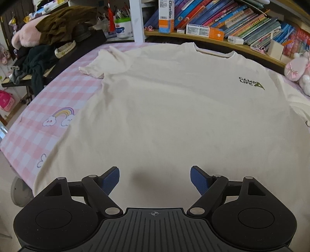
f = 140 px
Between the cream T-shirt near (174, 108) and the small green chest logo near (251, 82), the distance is 24.5 cm.
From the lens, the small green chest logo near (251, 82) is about 30.4 cm away.
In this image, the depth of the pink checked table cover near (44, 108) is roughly 28.3 cm.
